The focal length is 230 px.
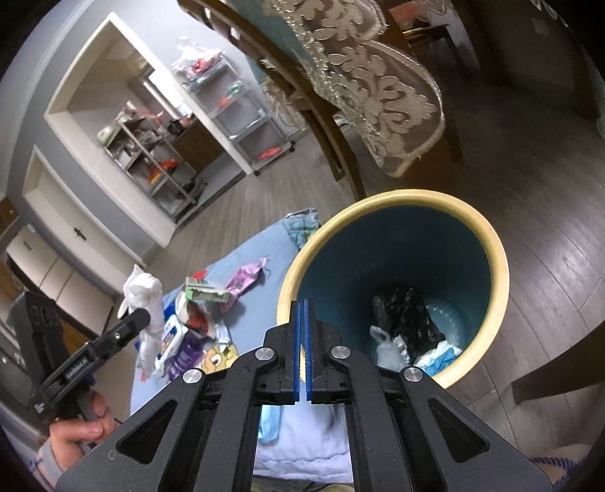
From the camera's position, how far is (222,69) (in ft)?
3.641

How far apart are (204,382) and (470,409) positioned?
42.7 cm

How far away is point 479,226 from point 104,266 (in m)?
3.332

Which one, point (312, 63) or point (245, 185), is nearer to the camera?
point (312, 63)

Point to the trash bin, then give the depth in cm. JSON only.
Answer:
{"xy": [495, 265], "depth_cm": 15.6}

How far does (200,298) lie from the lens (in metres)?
0.321

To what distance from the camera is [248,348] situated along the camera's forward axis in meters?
0.295

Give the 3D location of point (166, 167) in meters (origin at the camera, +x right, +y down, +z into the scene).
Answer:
(-1.416, -0.849, 2.001)

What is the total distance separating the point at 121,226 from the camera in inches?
70.26

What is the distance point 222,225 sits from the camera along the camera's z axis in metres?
1.376

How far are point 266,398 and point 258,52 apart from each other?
0.699 meters

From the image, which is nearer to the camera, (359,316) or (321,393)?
(321,393)

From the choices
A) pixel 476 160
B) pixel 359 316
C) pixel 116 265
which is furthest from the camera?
pixel 116 265

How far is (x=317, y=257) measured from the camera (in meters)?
0.319

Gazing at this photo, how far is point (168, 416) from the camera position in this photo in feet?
0.164

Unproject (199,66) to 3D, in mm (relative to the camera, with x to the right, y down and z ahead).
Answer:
(-644, -1146, 1004)

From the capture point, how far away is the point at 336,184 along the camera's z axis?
92.0cm

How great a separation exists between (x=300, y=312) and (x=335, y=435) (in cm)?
17.5
